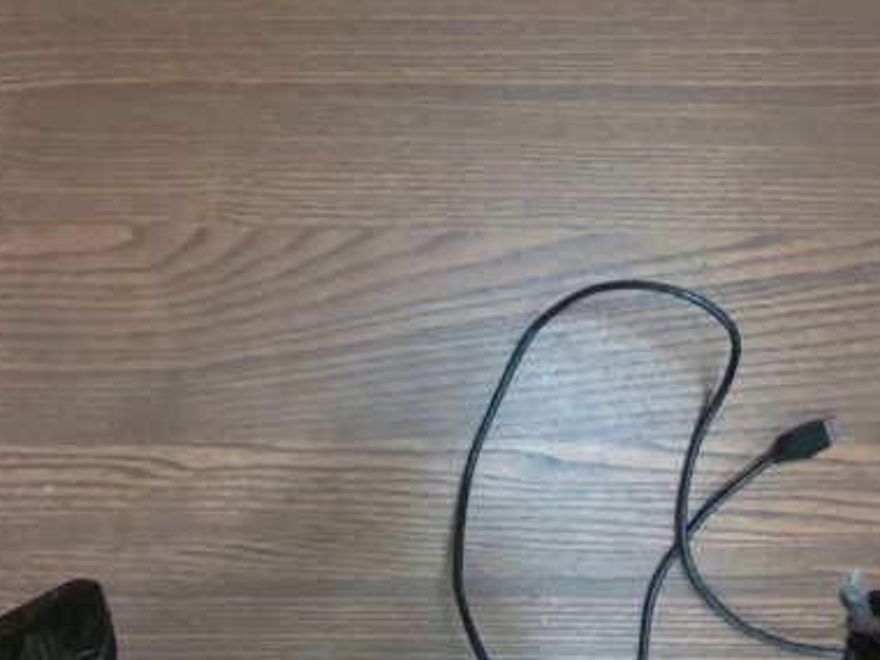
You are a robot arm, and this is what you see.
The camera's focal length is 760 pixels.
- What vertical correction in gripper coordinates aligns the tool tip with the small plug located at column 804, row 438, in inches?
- The gripper should go 6.0 inches down.
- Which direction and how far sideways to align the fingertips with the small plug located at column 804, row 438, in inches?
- Roughly 7.0 inches to the right.
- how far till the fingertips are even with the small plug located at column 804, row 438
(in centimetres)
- 28.6 centimetres or so.
